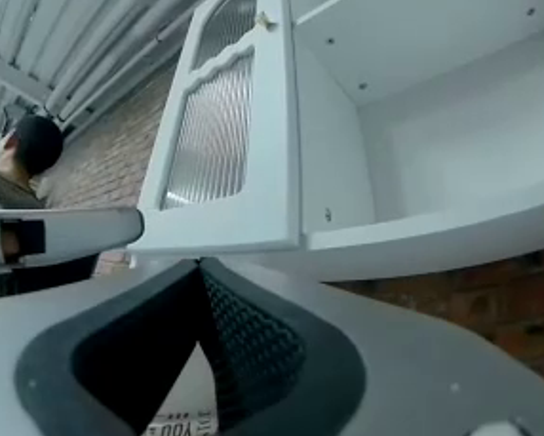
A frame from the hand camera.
So how far away from us is the door located at column 221, row 118 in this picture? [inches]
16.0 in
So how far away from us is point column 259, row 31 in this picture? [inches]
15.3 in
So how far away from us is point column 274, row 56 in this picture? [inches]
13.7 in
So how far away from us is point column 440, row 149 in this picture? [inches]
17.6 in
So how far away from us is point column 18, row 8 in this picture? [inches]
49.3 in
So how far away from us is point column 8, row 303 in this picture? [inches]
2.4 in
distance from camera to point column 38, row 231? [inches]
4.8 in
